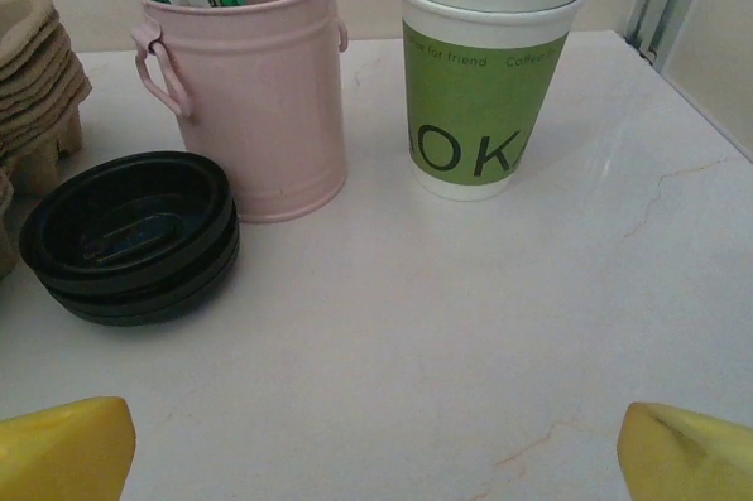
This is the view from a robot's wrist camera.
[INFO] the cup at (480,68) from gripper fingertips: 17.8 centimetres
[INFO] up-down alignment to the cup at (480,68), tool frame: up by 4.5 centimetres
